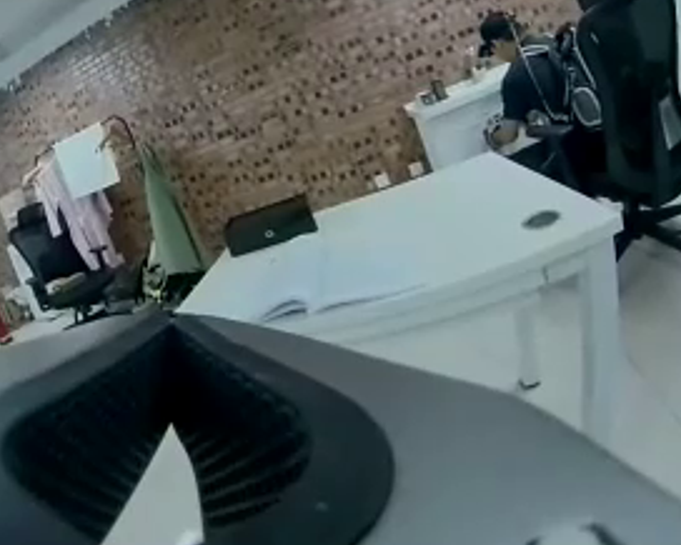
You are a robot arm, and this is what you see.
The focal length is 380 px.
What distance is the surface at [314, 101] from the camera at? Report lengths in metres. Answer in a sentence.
The surface at [314, 101] lies at roughly 2.47 m from the camera.
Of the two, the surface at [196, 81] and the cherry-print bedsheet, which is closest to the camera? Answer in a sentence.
I'd need a view that shows the cherry-print bedsheet, and this one doesn't.
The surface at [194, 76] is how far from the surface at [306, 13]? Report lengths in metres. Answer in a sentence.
distance from the surface at [306, 13] to the surface at [194, 76] is roughly 0.95 m
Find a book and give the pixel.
[339, 298]
